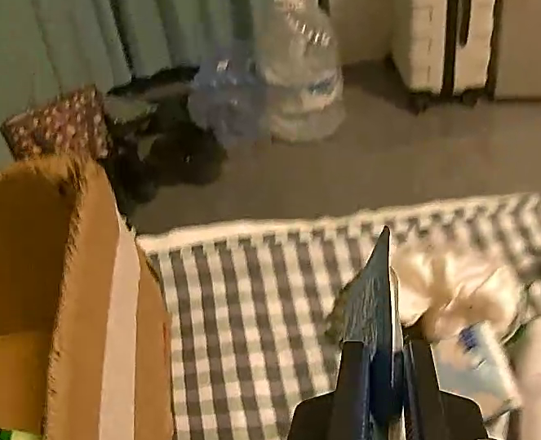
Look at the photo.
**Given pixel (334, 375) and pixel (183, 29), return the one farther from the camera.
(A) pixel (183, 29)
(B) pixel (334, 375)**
(A) pixel (183, 29)

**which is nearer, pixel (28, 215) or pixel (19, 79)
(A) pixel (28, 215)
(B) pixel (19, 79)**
(A) pixel (28, 215)

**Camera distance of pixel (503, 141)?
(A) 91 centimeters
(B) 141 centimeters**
(B) 141 centimeters

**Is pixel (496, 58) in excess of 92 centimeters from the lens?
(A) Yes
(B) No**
(A) Yes

